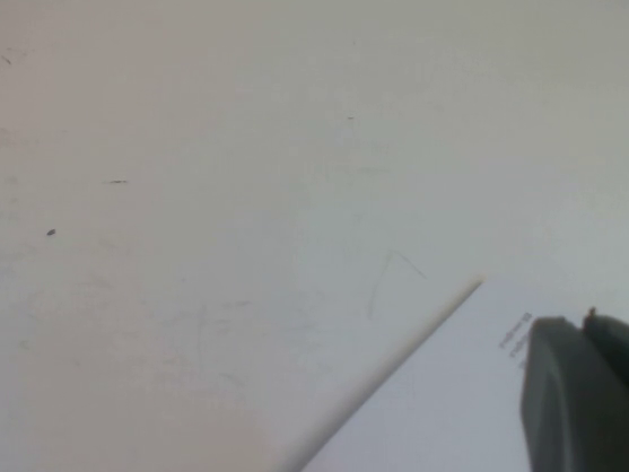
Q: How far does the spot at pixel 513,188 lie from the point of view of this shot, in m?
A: approx. 0.369 meters
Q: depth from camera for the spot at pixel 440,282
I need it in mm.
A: approx. 311 millimeters
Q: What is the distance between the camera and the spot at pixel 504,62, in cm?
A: approx. 47.8 centimeters
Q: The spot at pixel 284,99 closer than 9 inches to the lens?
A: nope
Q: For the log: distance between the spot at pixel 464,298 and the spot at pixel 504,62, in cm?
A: approx. 23.8 centimeters
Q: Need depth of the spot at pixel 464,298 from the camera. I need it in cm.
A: approx. 30.4 centimeters
